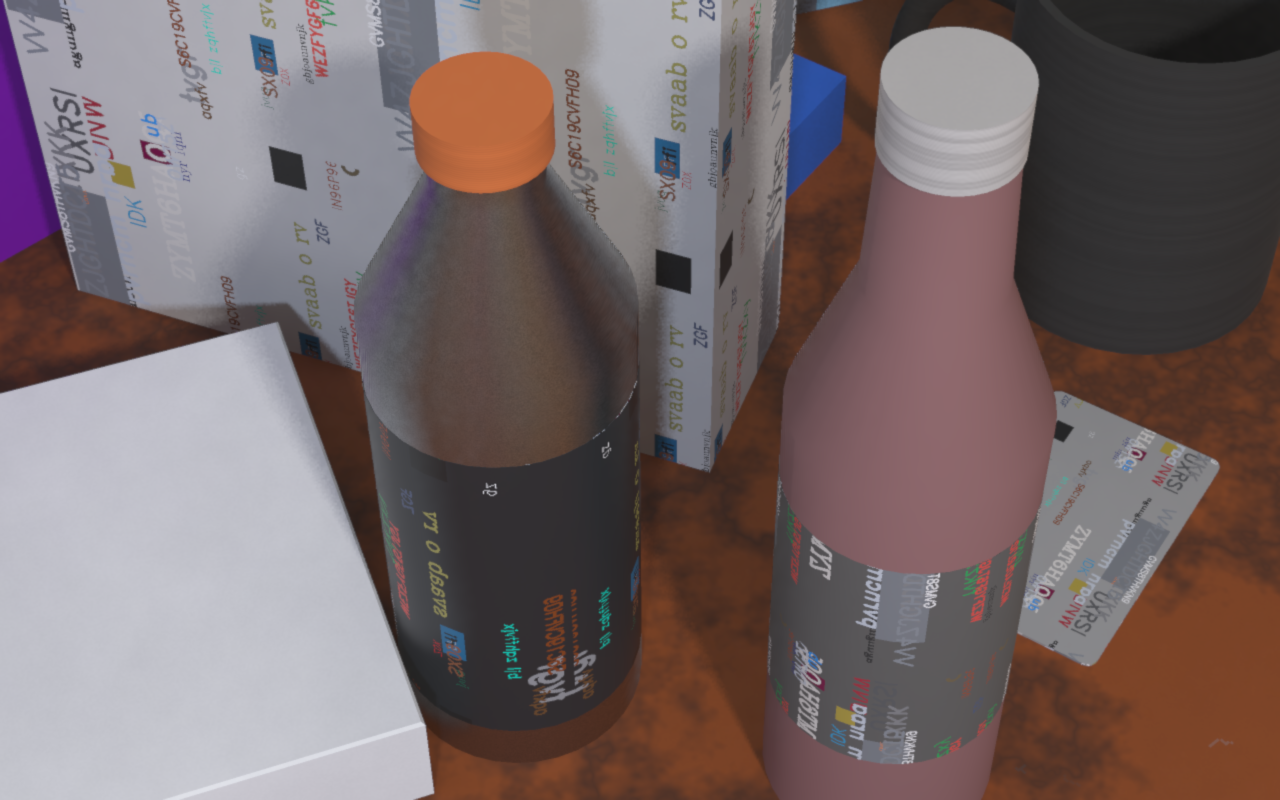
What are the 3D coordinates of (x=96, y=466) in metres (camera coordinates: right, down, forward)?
(-0.148, 0.018, 0.653)

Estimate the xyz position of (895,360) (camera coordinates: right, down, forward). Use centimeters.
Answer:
(5.2, -0.8, 49.2)

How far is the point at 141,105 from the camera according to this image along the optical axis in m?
0.668

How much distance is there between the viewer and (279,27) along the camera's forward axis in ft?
2.051

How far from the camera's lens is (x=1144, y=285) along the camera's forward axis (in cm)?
70.1

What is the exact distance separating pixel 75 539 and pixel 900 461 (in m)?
0.246

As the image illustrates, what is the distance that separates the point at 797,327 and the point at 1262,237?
140 millimetres

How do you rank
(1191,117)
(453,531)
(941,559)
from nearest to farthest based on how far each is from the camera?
(941,559) → (453,531) → (1191,117)

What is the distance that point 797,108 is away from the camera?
756 millimetres

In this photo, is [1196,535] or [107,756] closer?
[107,756]

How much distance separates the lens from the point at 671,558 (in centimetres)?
67.2

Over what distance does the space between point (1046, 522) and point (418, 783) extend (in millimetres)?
194

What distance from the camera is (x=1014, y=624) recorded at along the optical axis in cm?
56.3

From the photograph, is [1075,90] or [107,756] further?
[1075,90]

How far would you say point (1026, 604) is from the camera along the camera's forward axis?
2.165 feet

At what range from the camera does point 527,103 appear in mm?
498

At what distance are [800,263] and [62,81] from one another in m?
0.231

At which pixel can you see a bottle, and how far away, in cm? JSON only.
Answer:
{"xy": [504, 426], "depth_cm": 52.8}
